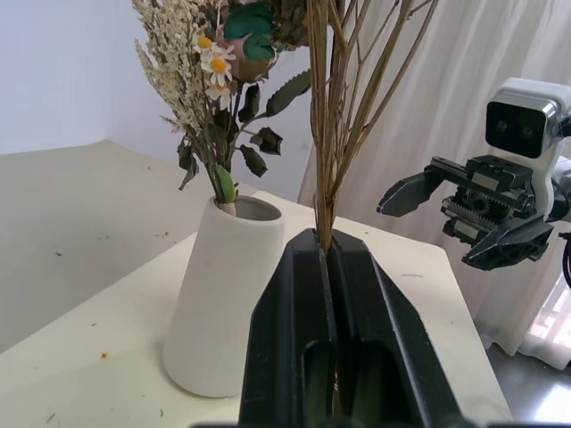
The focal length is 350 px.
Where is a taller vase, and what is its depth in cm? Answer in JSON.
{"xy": [236, 251], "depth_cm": 22.6}
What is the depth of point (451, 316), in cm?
46.0
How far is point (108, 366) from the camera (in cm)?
26.2
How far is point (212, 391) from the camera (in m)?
0.251
